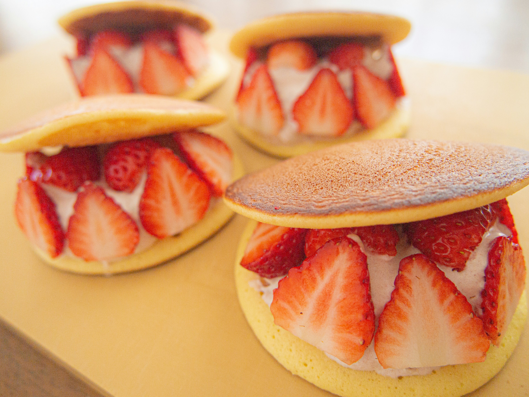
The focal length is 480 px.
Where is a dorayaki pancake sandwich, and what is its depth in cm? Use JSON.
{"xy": [319, 81], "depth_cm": 22.8}
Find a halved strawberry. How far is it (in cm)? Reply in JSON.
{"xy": [329, 300], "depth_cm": 14.9}
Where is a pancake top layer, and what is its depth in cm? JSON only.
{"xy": [318, 28], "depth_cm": 21.9}
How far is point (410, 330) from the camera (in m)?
0.14
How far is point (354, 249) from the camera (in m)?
0.15
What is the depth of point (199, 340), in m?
0.18
